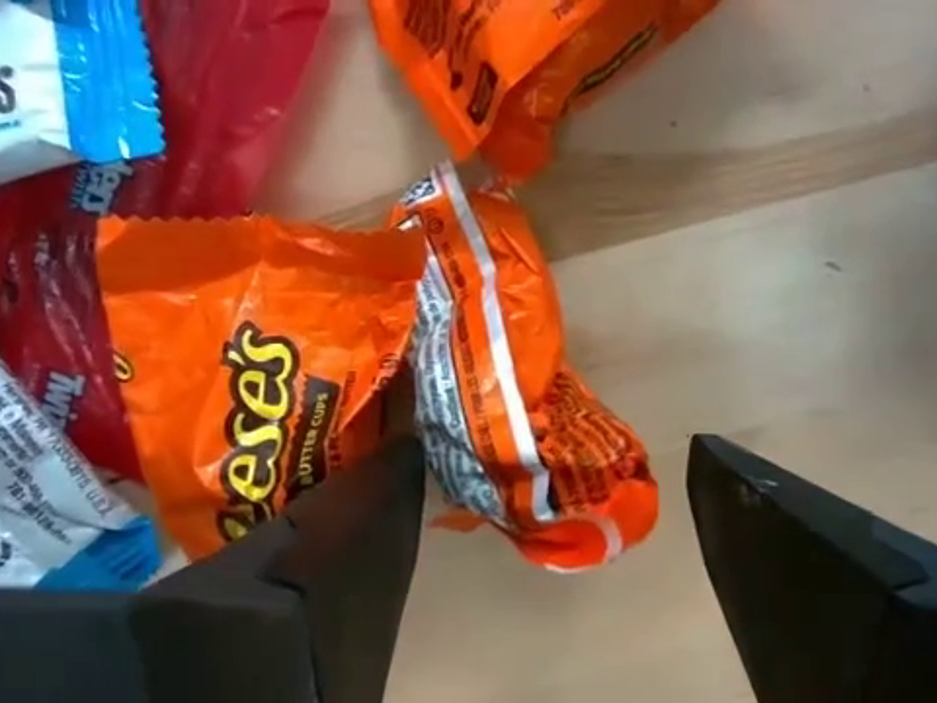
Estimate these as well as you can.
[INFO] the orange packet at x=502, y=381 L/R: left
